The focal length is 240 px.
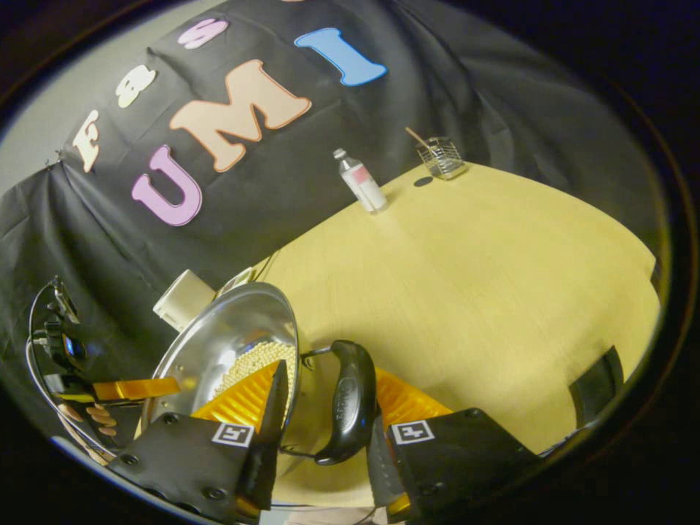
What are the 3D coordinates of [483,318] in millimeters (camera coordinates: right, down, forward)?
(146, 65, 215)

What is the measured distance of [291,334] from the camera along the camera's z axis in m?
0.217

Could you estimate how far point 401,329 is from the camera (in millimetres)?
268

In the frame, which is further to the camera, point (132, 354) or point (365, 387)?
point (132, 354)

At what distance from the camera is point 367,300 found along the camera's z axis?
34.3 cm

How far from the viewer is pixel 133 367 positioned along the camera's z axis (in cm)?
51.5

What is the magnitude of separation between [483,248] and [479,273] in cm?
5.1

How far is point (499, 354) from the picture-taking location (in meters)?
0.173

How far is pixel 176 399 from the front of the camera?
0.602 feet

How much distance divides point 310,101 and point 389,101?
23.0 cm

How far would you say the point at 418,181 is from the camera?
577mm

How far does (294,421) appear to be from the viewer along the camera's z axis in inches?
3.42

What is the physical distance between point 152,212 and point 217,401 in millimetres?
907

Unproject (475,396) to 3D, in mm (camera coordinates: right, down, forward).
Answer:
(119, 132, 155)

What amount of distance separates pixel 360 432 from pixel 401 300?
247mm

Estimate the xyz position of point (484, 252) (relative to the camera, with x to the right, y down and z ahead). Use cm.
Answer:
(18.6, -1.6, 28.3)

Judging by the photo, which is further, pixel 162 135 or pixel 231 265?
pixel 231 265

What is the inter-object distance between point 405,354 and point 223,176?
721 millimetres

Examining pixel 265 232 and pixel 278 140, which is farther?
pixel 265 232

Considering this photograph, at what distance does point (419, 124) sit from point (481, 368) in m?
0.730

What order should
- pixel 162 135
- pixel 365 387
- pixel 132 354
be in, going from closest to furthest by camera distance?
pixel 365 387
pixel 162 135
pixel 132 354

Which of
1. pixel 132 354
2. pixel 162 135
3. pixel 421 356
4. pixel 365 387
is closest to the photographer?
pixel 365 387

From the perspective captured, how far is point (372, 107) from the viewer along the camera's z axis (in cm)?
54.6
